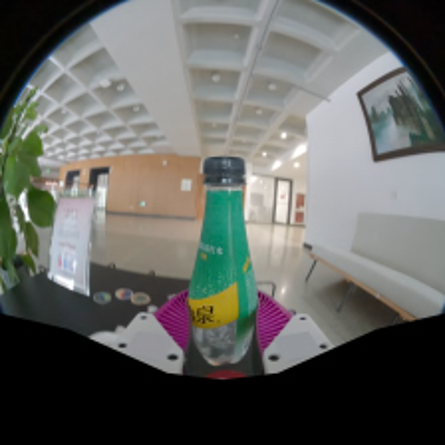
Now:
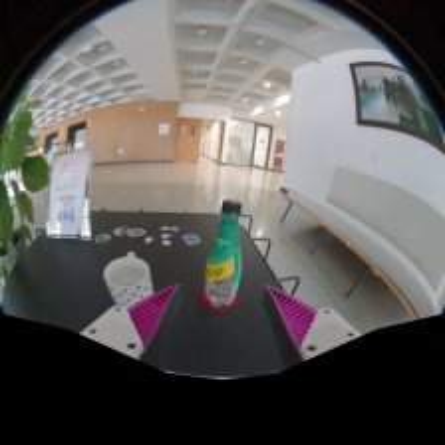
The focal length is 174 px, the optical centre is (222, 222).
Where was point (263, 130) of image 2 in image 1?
[283, 184]
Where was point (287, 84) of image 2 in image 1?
[302, 132]
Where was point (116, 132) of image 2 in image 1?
[139, 183]
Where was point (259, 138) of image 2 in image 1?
[279, 193]
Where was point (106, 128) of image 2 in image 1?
[129, 177]
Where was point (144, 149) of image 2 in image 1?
[166, 204]
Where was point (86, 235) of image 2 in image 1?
[84, 290]
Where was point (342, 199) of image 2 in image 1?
[367, 247]
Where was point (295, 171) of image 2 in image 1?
[317, 225]
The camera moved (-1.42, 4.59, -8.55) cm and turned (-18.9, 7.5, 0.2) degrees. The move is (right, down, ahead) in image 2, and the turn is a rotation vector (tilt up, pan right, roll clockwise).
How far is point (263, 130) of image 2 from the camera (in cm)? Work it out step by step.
In image 1: (283, 184)
Lens distortion: too large to triangulate
Depth ≈ 714.6 cm
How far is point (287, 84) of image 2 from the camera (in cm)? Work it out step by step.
In image 1: (302, 132)
Lens distortion: too large to triangulate
Depth ≈ 347.2 cm
